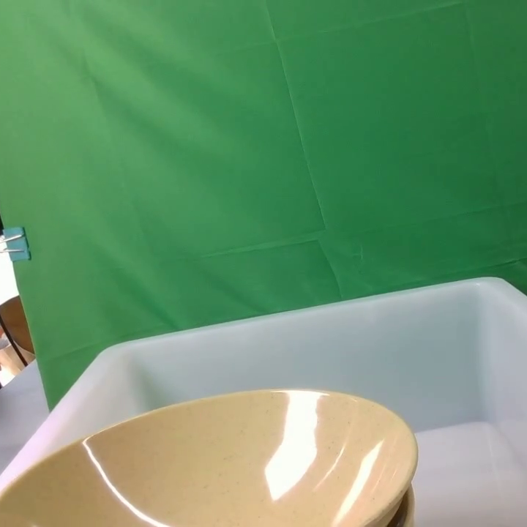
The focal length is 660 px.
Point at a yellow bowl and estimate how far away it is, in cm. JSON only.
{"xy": [272, 458], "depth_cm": 44.8}
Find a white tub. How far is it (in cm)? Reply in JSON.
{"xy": [451, 350], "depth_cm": 67.6}
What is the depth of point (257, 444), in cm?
45.6
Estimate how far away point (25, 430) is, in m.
0.947
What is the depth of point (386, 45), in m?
0.657
